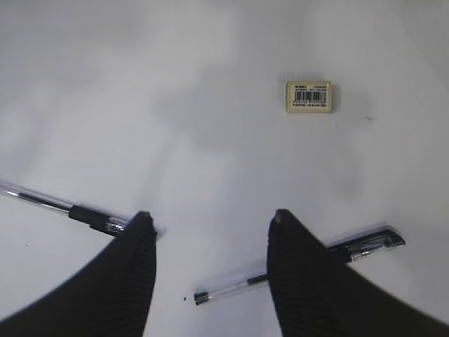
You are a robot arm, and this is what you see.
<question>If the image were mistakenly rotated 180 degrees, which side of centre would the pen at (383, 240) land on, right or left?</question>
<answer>left</answer>
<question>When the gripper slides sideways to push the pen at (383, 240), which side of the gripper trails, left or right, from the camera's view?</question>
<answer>left</answer>
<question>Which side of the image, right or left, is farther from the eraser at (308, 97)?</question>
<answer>left</answer>
